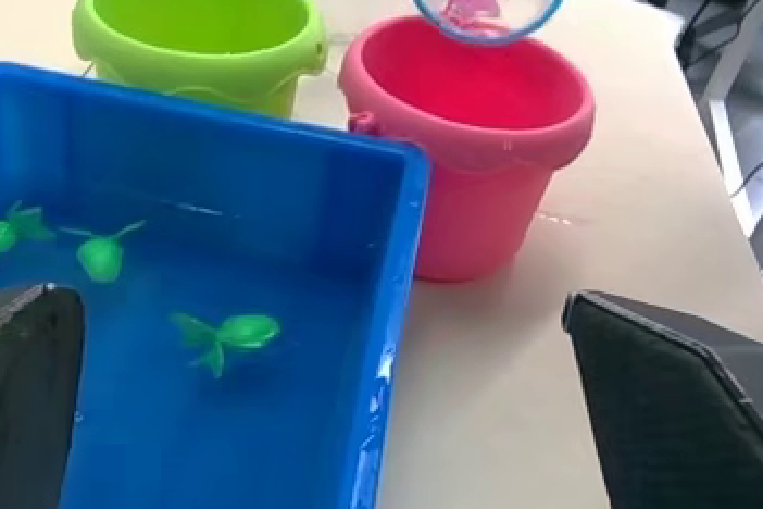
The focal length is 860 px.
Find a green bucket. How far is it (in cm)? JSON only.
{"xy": [209, 31], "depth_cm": 42.8}
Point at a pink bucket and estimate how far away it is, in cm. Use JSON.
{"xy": [496, 151], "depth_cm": 32.2}
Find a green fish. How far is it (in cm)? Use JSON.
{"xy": [248, 329], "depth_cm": 32.0}
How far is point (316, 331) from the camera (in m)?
0.331
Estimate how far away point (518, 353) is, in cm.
35.1
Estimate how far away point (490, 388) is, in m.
0.331
